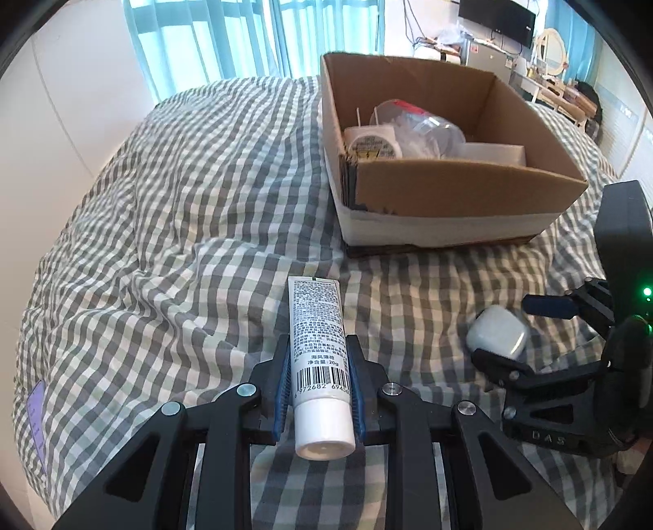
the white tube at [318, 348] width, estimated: 0.022 meters.
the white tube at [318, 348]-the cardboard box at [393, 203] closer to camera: The white tube.
